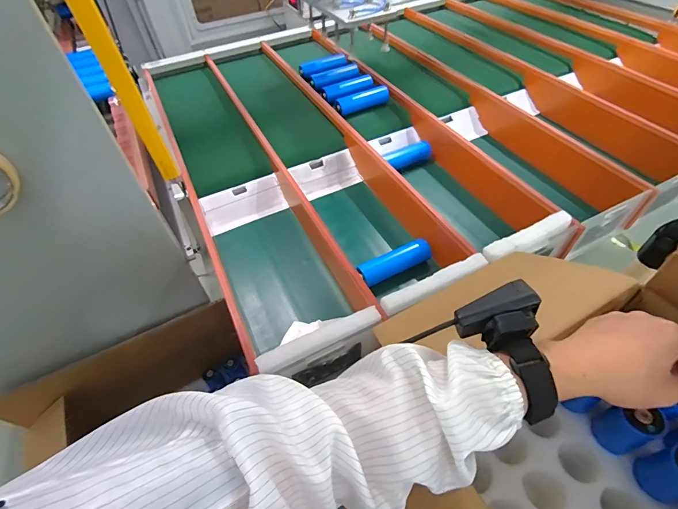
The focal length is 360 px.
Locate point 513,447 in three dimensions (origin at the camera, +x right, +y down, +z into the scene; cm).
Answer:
(19.0, 21.0, 38.9)

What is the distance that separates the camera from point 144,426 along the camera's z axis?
0.240m

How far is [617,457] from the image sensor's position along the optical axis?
0.379m

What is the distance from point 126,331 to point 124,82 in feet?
1.403

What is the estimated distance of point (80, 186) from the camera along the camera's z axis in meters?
0.429

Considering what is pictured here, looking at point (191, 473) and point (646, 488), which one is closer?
point (191, 473)

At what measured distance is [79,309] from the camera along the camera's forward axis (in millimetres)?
586

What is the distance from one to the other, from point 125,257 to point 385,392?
48.6cm

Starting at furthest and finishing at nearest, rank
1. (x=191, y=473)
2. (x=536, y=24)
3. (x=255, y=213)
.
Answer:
(x=536, y=24)
(x=255, y=213)
(x=191, y=473)

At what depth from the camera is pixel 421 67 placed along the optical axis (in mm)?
940

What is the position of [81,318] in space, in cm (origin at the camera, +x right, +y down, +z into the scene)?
(-43.2, 10.7, 59.9)

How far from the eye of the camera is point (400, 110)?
868 mm

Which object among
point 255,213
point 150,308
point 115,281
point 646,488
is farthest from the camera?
point 255,213

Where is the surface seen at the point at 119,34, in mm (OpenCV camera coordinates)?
(-766, -766, 1247)

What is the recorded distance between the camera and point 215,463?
0.690ft

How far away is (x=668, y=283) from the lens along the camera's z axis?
0.346 meters

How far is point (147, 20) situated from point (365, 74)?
84.9cm

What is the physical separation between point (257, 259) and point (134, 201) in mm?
229

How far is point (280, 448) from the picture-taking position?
0.226 m

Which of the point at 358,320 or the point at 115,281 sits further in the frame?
the point at 115,281

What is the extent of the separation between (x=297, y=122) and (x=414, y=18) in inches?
26.49

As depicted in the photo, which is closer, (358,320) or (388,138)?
(358,320)

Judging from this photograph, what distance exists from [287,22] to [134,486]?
65.85 inches
